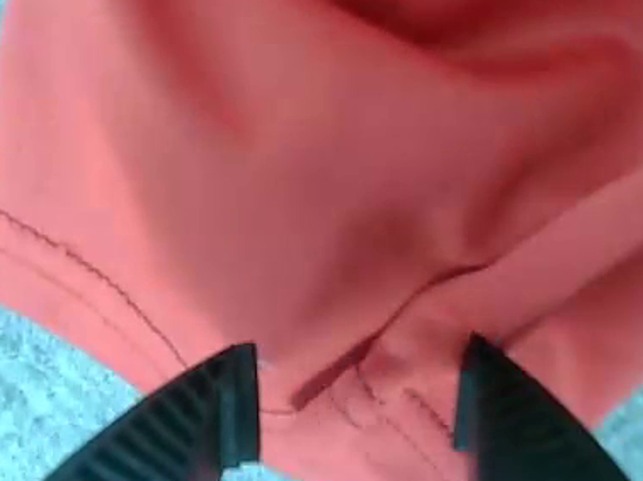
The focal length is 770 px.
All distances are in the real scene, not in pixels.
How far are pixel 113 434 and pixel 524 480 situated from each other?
54mm

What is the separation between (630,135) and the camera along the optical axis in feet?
0.386

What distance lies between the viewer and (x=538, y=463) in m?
0.096

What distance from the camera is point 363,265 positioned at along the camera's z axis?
5.06 inches

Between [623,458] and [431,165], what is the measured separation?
6.8 cm

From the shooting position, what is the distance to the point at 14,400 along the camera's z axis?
167 millimetres

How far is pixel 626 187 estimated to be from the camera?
11.9 cm

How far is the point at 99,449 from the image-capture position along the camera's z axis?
102 millimetres

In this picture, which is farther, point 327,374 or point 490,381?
point 327,374

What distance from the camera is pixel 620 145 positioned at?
118mm

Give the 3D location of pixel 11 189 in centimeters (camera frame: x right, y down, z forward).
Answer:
(-6.1, -1.0, 14.9)

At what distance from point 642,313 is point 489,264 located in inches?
0.99

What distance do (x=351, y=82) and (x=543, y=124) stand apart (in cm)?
2.9

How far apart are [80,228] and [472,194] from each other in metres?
0.072

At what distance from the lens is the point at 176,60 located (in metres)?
0.120

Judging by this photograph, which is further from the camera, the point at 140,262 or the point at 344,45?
the point at 140,262

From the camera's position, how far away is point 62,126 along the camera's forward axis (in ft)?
0.439

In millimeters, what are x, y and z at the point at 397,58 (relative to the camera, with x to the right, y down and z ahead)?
(11, -27, 115)

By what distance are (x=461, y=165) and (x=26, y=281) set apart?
9.3 centimetres

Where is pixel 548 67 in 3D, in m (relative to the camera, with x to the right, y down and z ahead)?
(0.034, -0.026, 0.116)

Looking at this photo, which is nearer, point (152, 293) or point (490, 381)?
point (490, 381)
